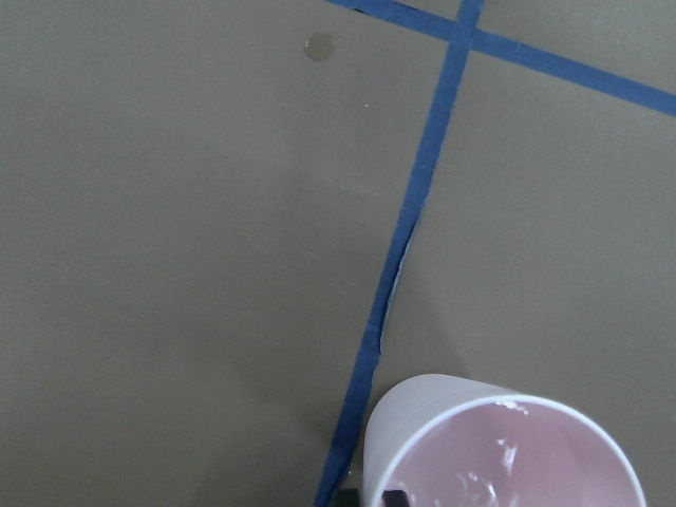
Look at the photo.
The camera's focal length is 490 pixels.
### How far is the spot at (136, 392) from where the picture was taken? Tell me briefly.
Close to 204mm.

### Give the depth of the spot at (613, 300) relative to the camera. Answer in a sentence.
The camera is 219mm from the spot at (613, 300).

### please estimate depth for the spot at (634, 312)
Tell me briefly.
Roughly 219mm.

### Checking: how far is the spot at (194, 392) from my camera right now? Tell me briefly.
Maybe 205mm.

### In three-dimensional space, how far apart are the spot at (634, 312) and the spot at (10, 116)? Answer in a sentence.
My estimate is 284mm.

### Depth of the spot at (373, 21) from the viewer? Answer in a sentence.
Its depth is about 217mm.

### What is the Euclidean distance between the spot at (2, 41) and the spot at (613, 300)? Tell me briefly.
Roughly 288mm.

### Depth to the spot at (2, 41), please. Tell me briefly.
Roughly 207mm from the viewpoint.

